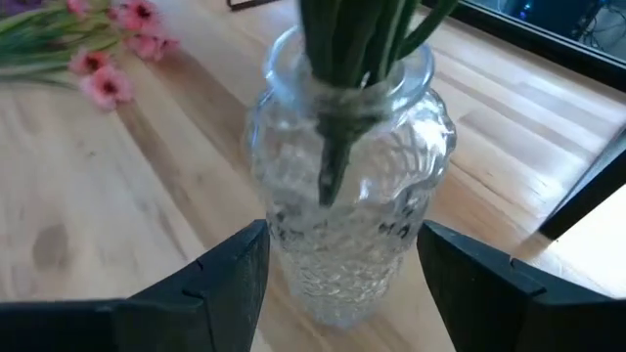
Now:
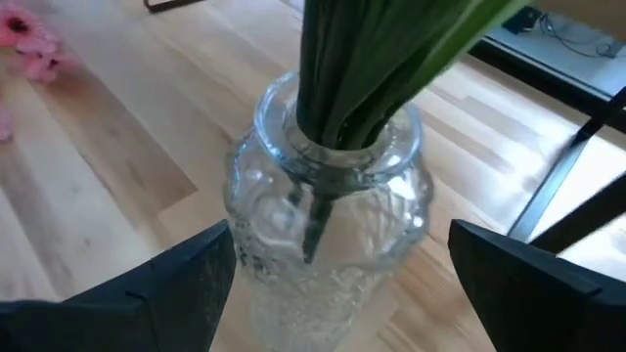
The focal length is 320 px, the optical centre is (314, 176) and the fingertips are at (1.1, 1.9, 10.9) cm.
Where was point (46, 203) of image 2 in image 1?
[169, 153]
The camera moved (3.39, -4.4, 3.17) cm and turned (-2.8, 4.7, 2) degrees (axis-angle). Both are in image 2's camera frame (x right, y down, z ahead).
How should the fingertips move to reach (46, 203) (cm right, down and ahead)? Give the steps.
In image 1: (169, 153)
Lens distortion: small
Without the rotation = (169, 153) rotated by (2.8, -4.7, -2) degrees = (134, 142)
Parallax in x = 134 − 46 = 88 px
Pixels from centre = 134 − 314 = -180 px
Depth = (focal length × move right − pixels from centre × move ahead) / parallax = (320 × 3.39 − (-180) × 3.17) / 88 = (1084.8 − (-570.6)) / 88 = 1655.4 / 88 = 18.8 cm
Right of the camera ≈ -16.0 cm
Down from the camera ≈ 1.6 cm
From the fingertips = (right, down, depth) − fingertips = (-16.0, 1.6, 18.8) − (1.1, 1.9, 10.9) = (-17.1, -0.3, 7.9) cm
Is that point where the fingertips would close? no
